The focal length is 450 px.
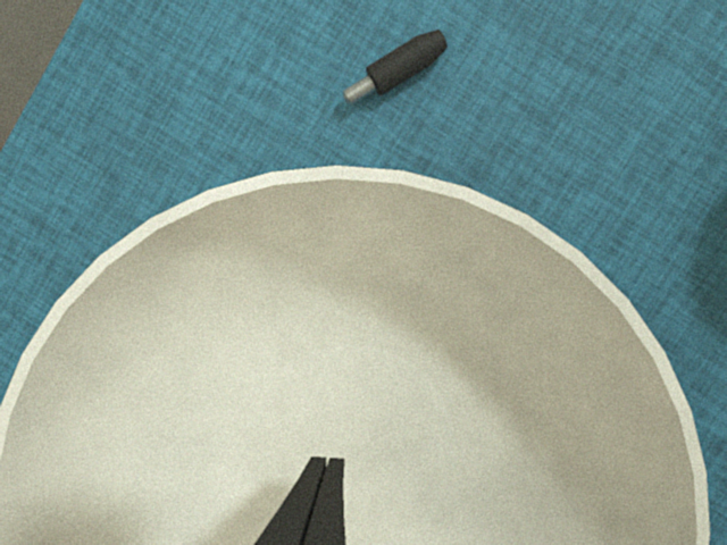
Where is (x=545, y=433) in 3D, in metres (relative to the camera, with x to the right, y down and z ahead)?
(0.058, 0.051, 0.145)

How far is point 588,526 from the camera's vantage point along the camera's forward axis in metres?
0.135

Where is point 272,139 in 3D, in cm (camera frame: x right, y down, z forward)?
(-3.2, -4.7, 15.8)

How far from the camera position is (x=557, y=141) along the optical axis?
0.156 metres

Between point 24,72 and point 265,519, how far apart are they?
0.646 meters

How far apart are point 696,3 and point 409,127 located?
10.5 centimetres

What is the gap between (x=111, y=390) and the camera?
134 mm

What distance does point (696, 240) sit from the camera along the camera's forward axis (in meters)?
0.157

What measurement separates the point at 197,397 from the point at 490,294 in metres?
0.103

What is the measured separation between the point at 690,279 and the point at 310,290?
0.132 m

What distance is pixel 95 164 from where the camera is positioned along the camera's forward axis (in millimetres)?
160

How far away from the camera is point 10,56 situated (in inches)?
20.89

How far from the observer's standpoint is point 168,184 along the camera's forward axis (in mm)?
160

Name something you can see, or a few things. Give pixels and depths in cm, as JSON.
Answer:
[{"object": "plug", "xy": [398, 66], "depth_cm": 14.6}, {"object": "bowl", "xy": [354, 362], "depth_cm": 15.8}]

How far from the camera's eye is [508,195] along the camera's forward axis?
158 mm
